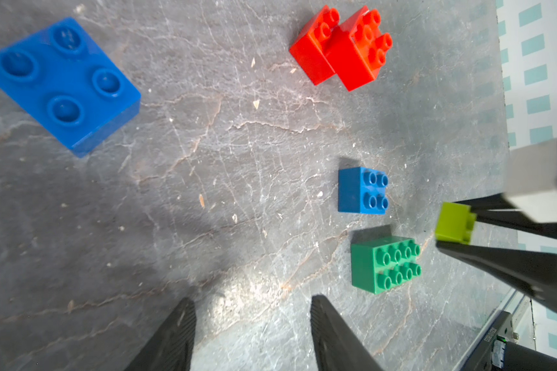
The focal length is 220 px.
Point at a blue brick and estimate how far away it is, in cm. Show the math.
Location: (54, 71)
Edges: (29, 113), (101, 49)
Size in the image = sqrt((101 - 29)^2 + (113 - 49)^2) = 96 px
True size ≈ 3.1 cm
Depth = focal length * true size / size in the image = 220 * 3.1 / 96 = 7.1 cm
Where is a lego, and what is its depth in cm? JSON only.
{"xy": [383, 259], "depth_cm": 16.0}
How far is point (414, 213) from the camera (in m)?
0.234
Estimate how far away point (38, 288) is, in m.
0.081
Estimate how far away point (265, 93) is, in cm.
14.0
